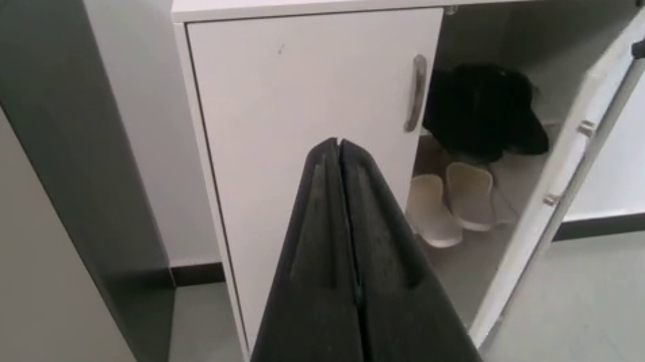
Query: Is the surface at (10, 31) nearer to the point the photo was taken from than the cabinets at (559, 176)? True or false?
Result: true
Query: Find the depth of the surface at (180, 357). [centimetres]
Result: About 85 cm.
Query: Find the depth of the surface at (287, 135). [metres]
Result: 0.46 m from the camera.
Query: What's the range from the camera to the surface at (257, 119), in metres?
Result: I'd estimate 0.44 m.
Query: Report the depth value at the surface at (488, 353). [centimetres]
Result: It's about 87 cm away.
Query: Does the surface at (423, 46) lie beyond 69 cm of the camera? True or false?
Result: false
